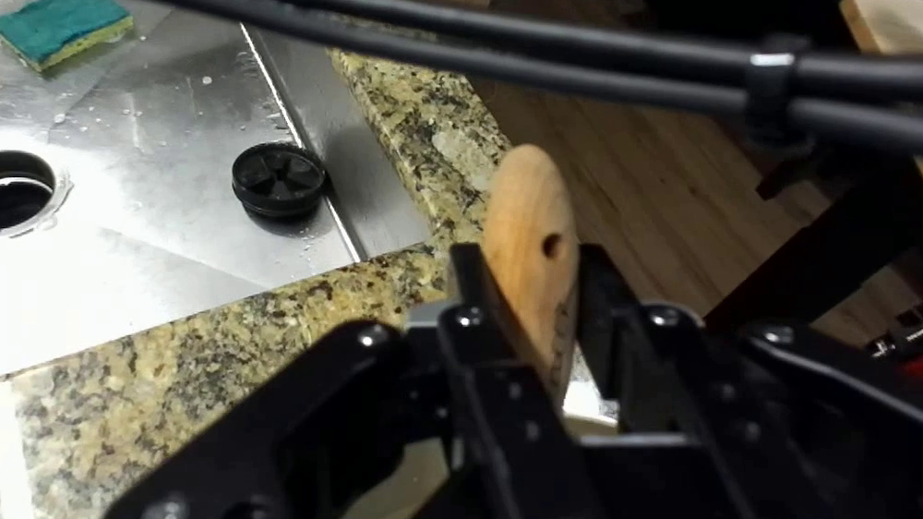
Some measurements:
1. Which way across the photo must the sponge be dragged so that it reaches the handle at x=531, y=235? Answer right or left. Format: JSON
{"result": "right"}
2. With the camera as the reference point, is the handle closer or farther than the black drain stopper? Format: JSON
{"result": "closer"}
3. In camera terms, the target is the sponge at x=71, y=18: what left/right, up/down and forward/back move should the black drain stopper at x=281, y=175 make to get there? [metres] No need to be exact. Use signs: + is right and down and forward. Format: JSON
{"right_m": -0.23, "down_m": -0.16, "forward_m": 0.07}
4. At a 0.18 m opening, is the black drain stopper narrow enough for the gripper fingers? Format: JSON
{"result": true}
